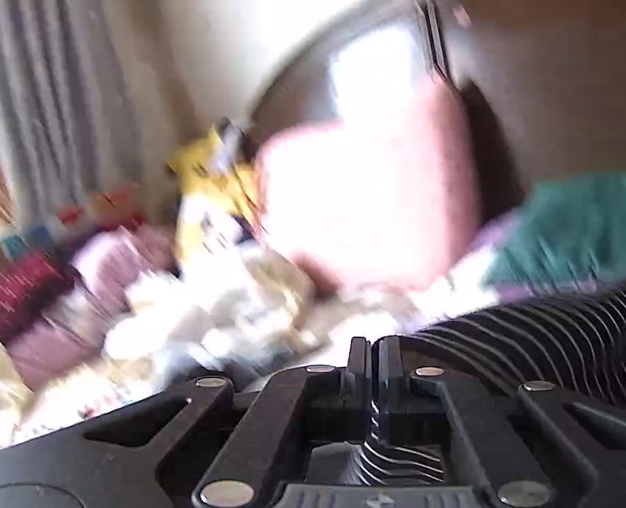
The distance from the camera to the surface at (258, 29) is 1.38 m.
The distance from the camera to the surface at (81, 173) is 1.59 m.
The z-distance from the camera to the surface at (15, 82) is 1.43 m.
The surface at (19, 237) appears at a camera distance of 1.47 m.
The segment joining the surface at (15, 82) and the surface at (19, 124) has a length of 0.14 m.
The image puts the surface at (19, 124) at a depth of 1.47 m.
